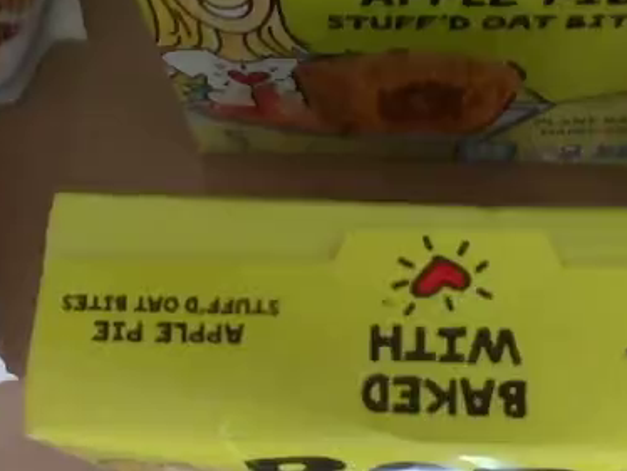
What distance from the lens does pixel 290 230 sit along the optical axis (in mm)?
189

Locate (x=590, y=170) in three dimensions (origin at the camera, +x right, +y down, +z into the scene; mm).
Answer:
(92, -21, 344)

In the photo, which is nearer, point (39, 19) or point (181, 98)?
point (181, 98)

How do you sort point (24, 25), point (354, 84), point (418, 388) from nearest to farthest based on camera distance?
1. point (418, 388)
2. point (354, 84)
3. point (24, 25)

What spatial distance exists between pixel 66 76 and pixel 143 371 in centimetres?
21.5

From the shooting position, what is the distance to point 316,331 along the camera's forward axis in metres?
0.183

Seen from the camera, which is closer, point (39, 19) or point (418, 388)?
point (418, 388)

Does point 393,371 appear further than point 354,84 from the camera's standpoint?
No

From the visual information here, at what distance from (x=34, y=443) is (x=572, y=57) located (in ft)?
0.684

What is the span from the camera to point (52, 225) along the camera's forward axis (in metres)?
0.193

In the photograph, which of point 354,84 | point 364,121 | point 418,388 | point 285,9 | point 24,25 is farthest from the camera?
point 24,25

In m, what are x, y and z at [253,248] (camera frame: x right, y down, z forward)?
(-0.011, 0.002, 0.188)

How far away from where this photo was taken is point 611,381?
0.178 meters

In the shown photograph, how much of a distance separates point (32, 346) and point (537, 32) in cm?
15.6

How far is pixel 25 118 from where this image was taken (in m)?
0.368

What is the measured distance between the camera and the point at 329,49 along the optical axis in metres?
0.281

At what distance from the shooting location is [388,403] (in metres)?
0.180

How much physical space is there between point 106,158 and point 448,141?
0.121 meters

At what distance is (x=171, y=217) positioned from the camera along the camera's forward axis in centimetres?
19.2

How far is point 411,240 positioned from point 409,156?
160 mm

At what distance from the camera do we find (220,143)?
1.137ft

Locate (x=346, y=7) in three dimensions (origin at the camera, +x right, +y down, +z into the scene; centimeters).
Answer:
(0.8, -5.8, 26.2)
